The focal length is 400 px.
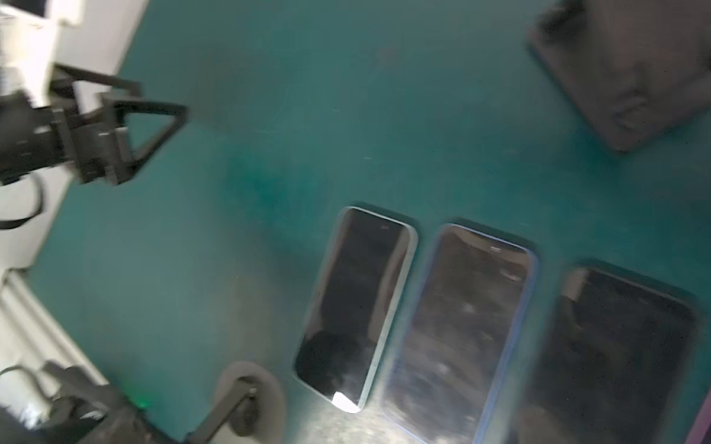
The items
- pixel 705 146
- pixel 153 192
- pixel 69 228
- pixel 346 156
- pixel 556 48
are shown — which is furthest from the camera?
pixel 69 228

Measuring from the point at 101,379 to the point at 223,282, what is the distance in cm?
20.1

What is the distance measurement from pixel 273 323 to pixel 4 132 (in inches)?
9.93

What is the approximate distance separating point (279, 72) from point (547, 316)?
13.45 inches

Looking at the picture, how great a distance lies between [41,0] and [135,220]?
0.27m

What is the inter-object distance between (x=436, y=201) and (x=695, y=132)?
0.559 ft

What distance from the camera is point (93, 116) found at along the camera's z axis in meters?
0.30

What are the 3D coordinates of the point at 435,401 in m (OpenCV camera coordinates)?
(0.057, 0.122, 0.302)

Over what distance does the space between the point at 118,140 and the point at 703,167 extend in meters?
0.41

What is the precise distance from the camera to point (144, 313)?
17.45 inches

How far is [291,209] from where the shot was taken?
1.280 feet

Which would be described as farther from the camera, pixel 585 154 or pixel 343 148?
pixel 343 148

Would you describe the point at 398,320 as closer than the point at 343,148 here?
Yes

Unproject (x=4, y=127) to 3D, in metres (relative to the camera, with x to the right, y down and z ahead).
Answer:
(-0.250, -0.063, 0.263)

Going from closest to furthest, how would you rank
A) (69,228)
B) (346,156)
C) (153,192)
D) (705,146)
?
(705,146) → (346,156) → (153,192) → (69,228)

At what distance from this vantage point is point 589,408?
10.46 inches

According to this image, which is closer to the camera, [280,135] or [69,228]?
[280,135]

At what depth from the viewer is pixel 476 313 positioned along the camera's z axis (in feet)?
0.99

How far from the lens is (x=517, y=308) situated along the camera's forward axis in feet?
0.96

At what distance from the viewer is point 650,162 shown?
28.1 cm

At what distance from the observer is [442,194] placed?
33.4cm

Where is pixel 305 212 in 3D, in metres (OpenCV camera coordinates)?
(-0.049, -0.009, 0.383)

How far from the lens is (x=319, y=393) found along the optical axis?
341 millimetres
